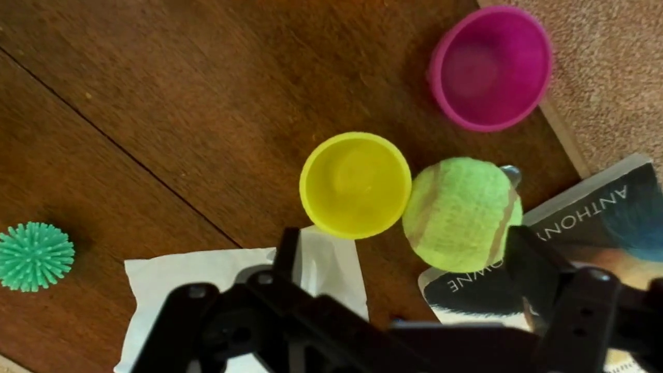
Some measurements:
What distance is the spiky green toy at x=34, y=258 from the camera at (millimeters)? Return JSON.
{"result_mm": 210}
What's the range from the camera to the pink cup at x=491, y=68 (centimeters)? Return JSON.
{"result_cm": 21.5}
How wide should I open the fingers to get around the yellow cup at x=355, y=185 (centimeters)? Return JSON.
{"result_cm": 5.9}
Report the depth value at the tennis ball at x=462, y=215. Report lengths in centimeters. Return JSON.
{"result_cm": 18.5}
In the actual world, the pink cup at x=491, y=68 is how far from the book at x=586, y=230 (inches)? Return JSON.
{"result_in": 4.8}
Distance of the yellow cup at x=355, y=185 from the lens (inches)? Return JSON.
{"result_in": 9.2}
